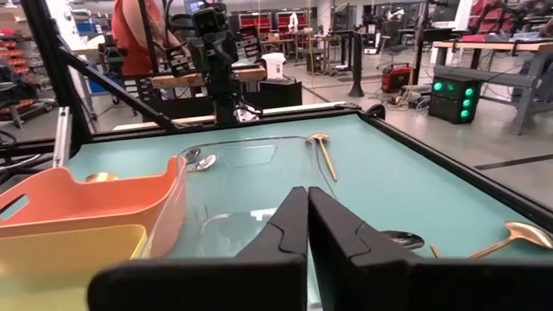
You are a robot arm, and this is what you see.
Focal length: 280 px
If the camera photo were rotated 360 degrees, which side of the black spoon near (416, 243) would the gold spoon near (523, 230) appear on: left or right?
=> right
Scanning the picture right to left like Arabic text, which would you reach first, the black spoon near (416, 243) or the gold spoon near (523, 230)?
=> the gold spoon
